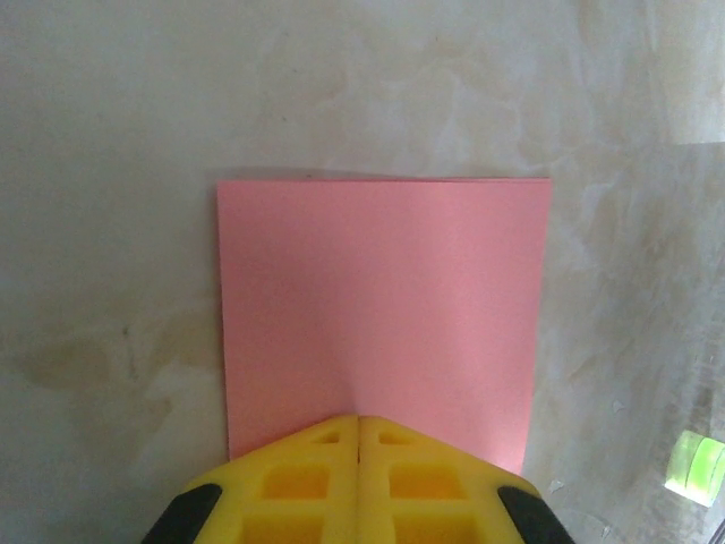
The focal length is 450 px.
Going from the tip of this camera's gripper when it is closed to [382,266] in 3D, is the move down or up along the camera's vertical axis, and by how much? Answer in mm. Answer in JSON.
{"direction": "up", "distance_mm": 36}

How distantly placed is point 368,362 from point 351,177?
3.7cm

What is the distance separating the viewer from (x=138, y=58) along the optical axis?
0.191 ft

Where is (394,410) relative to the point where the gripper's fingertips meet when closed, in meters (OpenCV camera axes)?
(0.008, -0.004, 0.006)

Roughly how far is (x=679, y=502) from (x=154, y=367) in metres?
0.379

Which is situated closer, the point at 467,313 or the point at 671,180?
the point at 467,313

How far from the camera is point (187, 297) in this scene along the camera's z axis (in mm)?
68

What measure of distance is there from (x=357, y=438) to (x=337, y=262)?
3.2cm

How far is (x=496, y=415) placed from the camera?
127 mm

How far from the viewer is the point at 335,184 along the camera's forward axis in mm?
80

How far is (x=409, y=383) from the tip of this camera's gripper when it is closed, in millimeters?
17

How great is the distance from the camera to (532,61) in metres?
0.111

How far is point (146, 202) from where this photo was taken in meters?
0.062

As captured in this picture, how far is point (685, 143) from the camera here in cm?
18.9

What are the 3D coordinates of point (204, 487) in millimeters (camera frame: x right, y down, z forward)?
(-22, 31, 64)

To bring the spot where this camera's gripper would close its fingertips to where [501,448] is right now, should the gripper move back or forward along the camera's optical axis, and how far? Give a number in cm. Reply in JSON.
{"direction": "forward", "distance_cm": 3.8}

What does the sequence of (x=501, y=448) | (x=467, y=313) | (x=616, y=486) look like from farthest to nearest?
(x=616, y=486) > (x=501, y=448) > (x=467, y=313)

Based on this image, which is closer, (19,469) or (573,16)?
(19,469)

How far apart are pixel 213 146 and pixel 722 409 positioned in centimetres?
43.1

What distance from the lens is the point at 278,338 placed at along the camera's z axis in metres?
0.078

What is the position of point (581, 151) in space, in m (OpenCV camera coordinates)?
(0.069, -0.038, 0.135)

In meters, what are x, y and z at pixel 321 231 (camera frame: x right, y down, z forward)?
(-0.006, -0.008, 0.080)

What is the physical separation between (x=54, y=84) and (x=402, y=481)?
0.245ft

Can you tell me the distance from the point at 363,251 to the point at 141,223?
0.040m

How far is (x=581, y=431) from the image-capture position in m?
0.175

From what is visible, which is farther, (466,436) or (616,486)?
(616,486)

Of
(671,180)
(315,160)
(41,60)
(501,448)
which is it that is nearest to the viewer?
(41,60)
